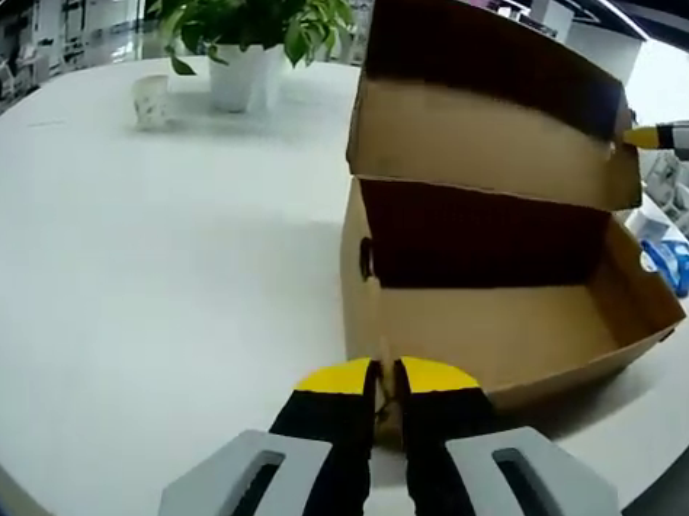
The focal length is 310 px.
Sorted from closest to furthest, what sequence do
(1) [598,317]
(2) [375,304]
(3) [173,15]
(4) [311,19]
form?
1. (2) [375,304]
2. (1) [598,317]
3. (3) [173,15]
4. (4) [311,19]

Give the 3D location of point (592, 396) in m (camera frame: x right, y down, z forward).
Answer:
(0.211, 0.134, 0.186)

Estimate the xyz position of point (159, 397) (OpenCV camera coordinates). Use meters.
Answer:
(-0.128, 0.097, 0.165)

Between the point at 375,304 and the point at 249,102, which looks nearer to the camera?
the point at 375,304

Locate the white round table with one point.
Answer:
(102,271)

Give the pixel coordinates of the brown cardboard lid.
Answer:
(494,96)

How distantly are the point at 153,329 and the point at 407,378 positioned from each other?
197 mm

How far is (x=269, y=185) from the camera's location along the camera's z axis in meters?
0.344

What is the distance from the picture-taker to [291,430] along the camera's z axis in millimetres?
72

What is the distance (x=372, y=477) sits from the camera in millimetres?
153

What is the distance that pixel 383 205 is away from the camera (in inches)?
8.67

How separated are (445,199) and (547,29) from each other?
13.656ft

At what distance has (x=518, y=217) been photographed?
0.757 ft

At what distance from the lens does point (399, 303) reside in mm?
239

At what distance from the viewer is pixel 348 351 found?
0.203 meters

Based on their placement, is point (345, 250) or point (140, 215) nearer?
point (345, 250)

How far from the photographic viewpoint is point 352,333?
186 millimetres

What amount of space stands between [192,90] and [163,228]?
48.2 cm

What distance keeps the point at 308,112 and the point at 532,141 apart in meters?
0.418
